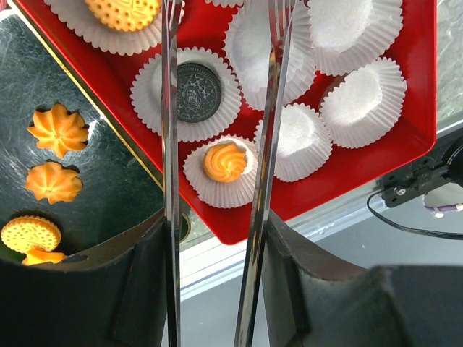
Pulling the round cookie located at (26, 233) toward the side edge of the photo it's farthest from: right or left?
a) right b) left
a
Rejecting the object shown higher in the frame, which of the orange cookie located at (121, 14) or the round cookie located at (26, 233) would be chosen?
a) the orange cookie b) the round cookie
b
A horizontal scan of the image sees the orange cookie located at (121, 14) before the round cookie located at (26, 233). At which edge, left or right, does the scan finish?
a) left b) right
a
